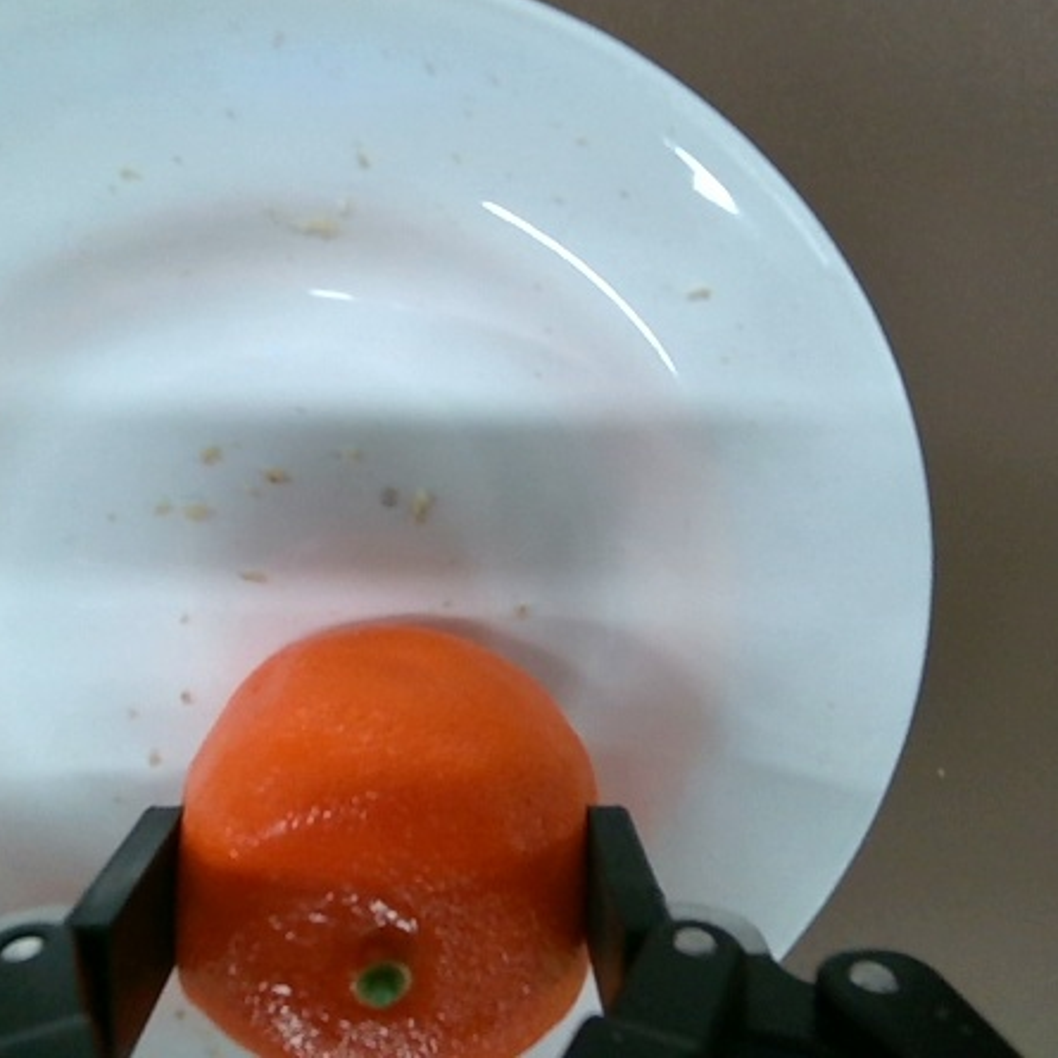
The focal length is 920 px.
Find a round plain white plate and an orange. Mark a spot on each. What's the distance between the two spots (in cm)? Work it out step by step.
Round plain white plate: pixel (162, 310), depth: about 15.5 cm
Orange: pixel (391, 785), depth: about 13.3 cm
Offset across the image: about 8.3 cm
Depth offset = 15.5 - 13.3 = 2.2 cm
Distance = sqrt(offset across the image^2 + depth offset^2) = sqrt(8.3^2 + 2.2^2) = 8.6 cm
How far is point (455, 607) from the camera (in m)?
0.18
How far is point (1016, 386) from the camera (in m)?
0.19
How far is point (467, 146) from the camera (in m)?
0.15
